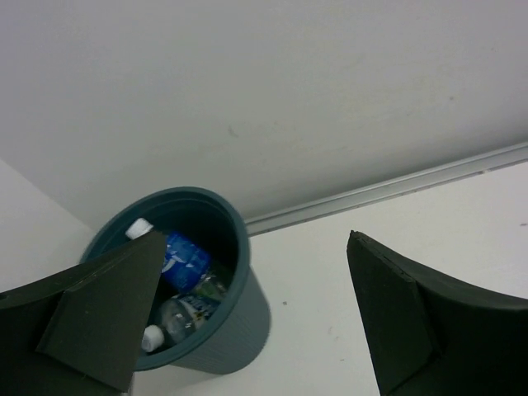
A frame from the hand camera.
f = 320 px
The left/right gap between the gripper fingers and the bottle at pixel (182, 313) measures eleven centimetres to the left.
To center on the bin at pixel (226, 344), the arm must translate left.
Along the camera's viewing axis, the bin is thirty-nine centimetres out.
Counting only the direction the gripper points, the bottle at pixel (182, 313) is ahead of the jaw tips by eight centimetres.
